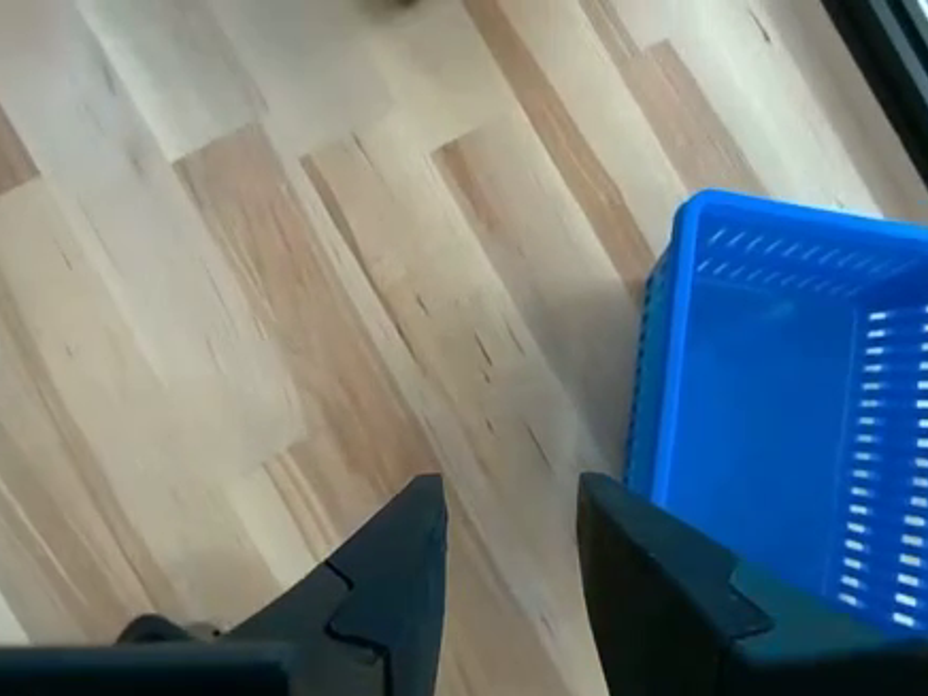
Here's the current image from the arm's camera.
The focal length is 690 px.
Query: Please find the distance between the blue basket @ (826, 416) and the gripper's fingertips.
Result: 23.5 centimeters
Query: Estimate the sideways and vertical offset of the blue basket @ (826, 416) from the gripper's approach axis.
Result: 14.9 centimeters right, 5.9 centimeters down
